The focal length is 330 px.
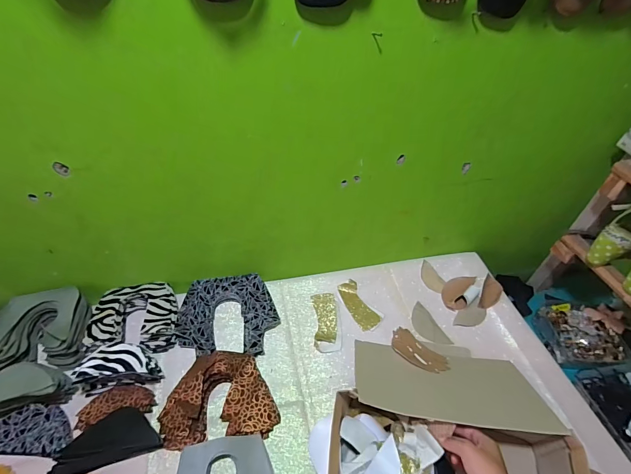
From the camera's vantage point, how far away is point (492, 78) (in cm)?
56.0

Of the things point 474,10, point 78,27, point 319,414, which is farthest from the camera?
point 319,414

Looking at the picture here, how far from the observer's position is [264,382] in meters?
0.598

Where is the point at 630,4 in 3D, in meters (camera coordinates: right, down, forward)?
(0.478, -0.353, 0.499)

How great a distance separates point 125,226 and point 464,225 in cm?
75.0

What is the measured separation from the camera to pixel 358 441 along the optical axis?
505mm

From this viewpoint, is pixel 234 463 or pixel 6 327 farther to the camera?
pixel 6 327

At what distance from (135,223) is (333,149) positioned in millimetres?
391

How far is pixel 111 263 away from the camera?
2.179 ft

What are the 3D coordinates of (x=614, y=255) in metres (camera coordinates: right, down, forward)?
(0.618, 0.038, 0.681)

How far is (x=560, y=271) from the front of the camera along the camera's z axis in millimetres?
951

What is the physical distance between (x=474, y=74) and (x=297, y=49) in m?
0.304

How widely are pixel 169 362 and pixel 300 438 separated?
289 mm

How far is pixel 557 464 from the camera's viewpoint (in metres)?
0.513

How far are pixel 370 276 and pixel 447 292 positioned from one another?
0.597 feet

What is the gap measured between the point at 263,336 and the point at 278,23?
54.1 centimetres

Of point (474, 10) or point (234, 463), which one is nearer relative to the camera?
point (474, 10)

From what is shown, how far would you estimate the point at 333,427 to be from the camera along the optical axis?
0.477 m

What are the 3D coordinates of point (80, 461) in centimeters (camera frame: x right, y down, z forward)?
(-35.6, 34.1, 50.0)

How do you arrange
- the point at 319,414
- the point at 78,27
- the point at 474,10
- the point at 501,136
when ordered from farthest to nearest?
the point at 501,136 → the point at 319,414 → the point at 474,10 → the point at 78,27

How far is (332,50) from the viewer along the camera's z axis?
1.529ft

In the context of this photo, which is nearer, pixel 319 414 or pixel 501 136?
pixel 319 414

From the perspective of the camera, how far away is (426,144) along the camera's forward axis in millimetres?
620
